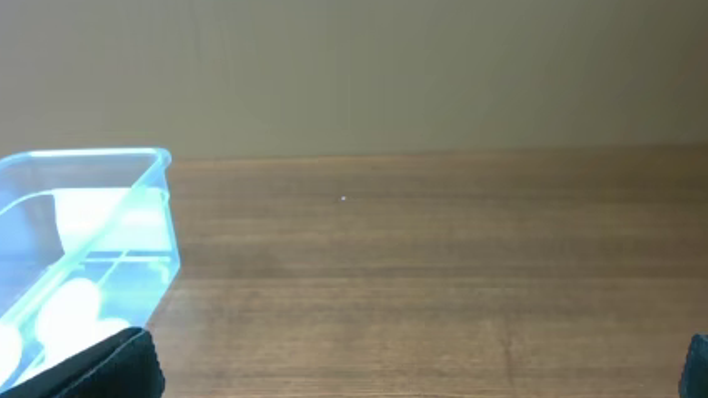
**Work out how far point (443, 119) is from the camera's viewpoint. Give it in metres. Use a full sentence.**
Seen from the camera, point (443, 119) lies at a depth of 0.611 metres.

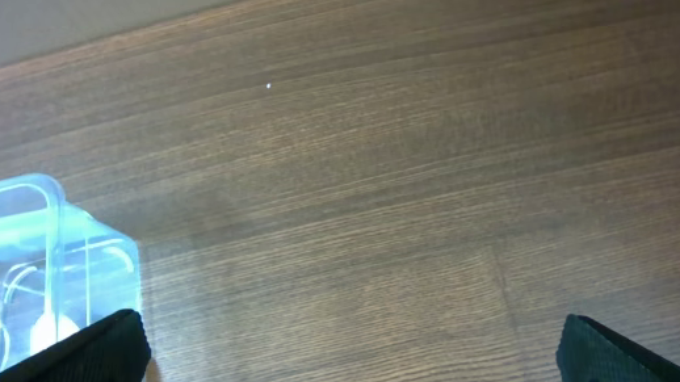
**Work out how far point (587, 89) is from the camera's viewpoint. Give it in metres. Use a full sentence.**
Seen from the camera, point (587, 89) lies at a depth of 0.331 metres.

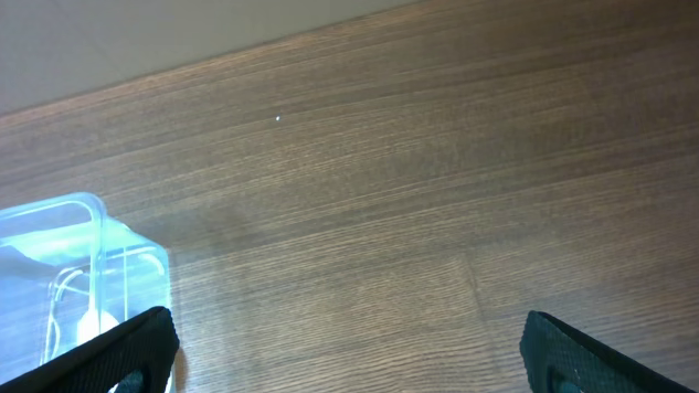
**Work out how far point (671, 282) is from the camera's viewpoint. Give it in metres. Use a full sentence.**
Seen from the camera, point (671, 282) lies at a depth of 0.279 metres.

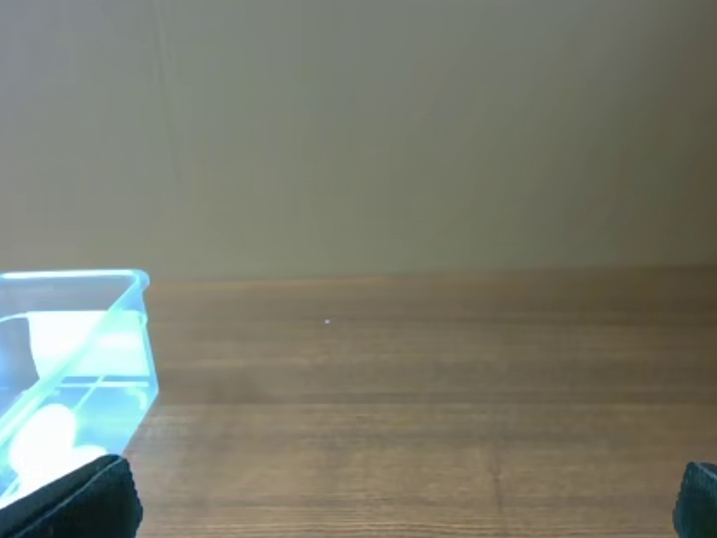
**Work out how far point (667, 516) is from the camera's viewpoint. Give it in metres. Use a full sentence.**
Seen from the camera, point (667, 516) lies at a depth of 0.307 metres.

